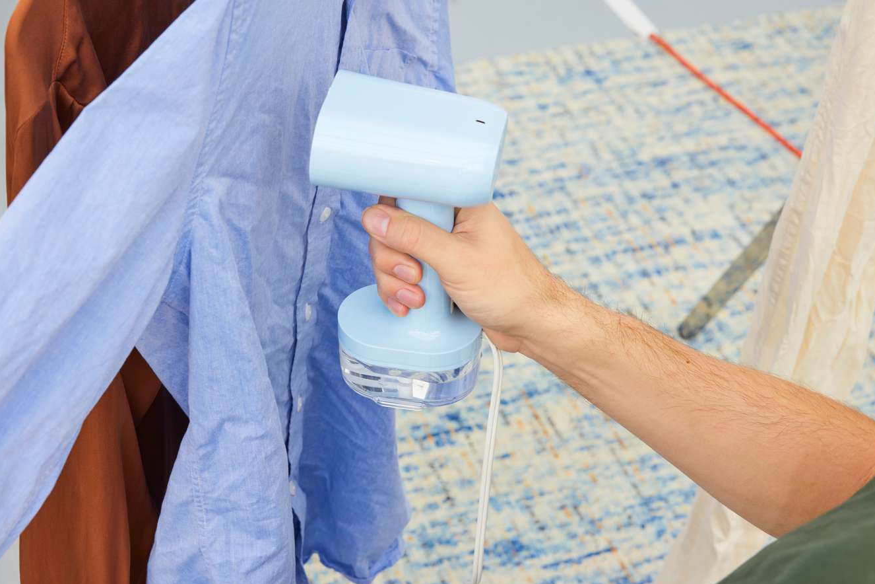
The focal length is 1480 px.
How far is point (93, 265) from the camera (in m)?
0.872
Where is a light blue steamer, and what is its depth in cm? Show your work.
Position in the image: (428, 187)
Edge pixels: (404, 83), (413, 407)
Size in pixels = √((413 - 404)² + (407 - 83)²) = 324 px
True size ≈ 22.0 cm
Distance = focal length × true size / size in pixels = 1480 × 22.0 / 324 = 100.5 cm
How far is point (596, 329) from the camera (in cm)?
117.9
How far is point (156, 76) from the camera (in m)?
0.872
